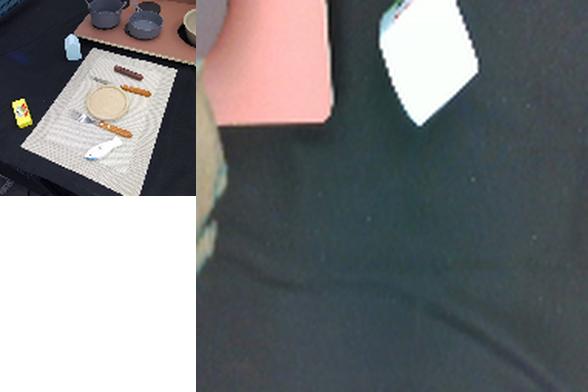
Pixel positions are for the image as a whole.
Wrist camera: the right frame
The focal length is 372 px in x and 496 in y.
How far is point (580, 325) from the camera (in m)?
0.36
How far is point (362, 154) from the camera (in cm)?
30.1
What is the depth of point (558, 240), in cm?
33.2
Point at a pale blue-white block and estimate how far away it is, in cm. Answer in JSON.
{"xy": [430, 56], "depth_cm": 22.9}
